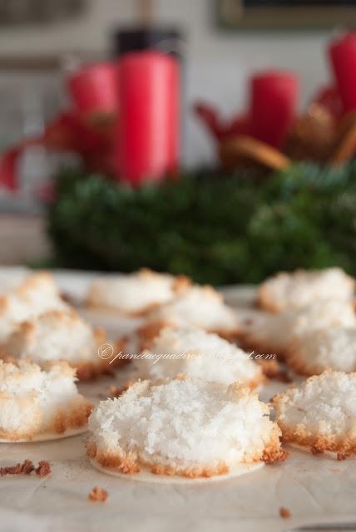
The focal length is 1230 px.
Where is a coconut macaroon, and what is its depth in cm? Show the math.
Position in the image: (182, 429)
Opposite edges: (91, 429), (279, 429)
Apparent span = 279 - 91 = 188 px
Actual span ≈ 5.3 cm
Distance = focal length * actual span / apparent span = 1230 * 5.3 / 188 = 34.7 cm
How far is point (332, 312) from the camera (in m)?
0.446
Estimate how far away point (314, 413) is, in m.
0.361
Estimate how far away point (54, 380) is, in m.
0.374
